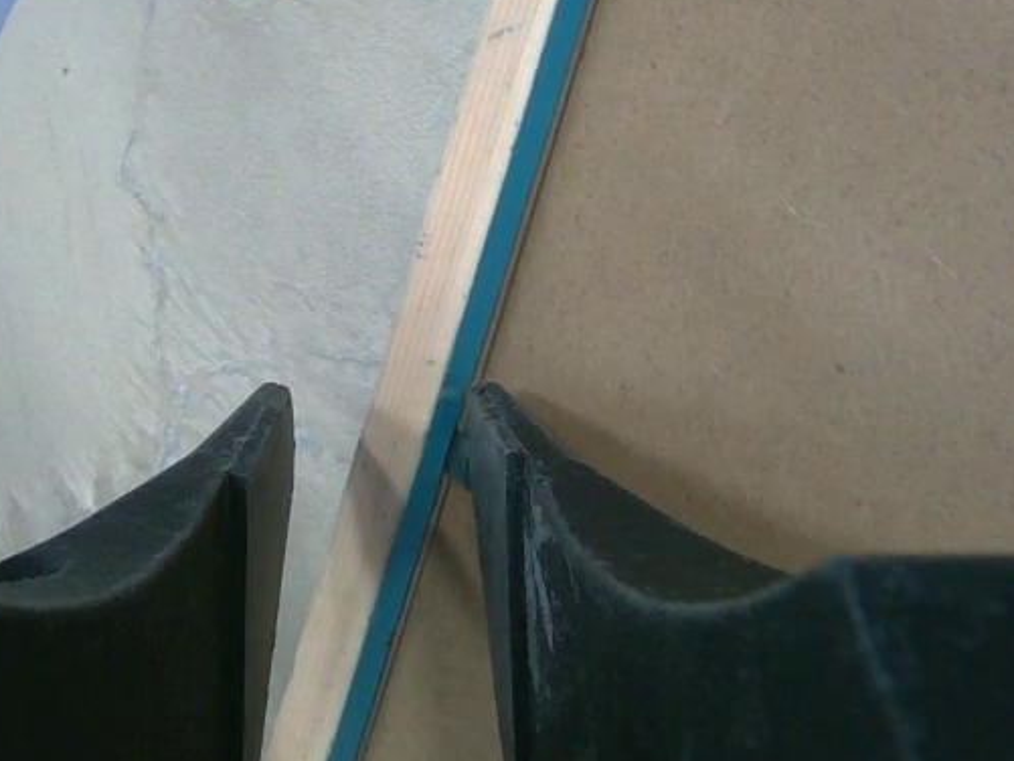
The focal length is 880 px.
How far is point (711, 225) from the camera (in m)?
0.134
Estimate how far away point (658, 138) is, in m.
0.141
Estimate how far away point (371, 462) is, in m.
0.162
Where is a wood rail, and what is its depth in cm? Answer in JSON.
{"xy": [488, 175], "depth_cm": 14.9}
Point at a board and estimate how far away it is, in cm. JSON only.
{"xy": [893, 154], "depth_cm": 11.8}
